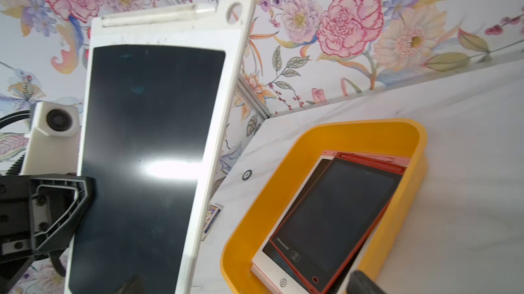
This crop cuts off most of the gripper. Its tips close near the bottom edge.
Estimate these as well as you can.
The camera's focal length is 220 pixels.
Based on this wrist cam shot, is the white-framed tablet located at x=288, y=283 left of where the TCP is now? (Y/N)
N
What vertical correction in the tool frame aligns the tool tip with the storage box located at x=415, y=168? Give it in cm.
The up/down offset of the storage box located at x=415, y=168 from the tool axis, in the gripper frame, is 4 centimetres down.
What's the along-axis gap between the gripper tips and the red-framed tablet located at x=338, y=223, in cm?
Something like 21 centimetres.
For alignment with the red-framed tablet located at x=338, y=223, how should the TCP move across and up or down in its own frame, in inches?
To center the red-framed tablet located at x=338, y=223 on the tool axis, the gripper moves 6 inches to the right and 5 inches down.
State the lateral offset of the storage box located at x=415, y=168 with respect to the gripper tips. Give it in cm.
It's 22 centimetres to the right.
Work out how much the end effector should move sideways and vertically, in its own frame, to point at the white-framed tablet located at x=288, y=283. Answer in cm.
It's 7 centimetres to the right and 22 centimetres down in the gripper's frame.
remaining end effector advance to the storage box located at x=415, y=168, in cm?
Estimated 19 centimetres.
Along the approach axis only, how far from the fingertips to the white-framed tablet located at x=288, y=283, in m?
Close to 0.17 metres.
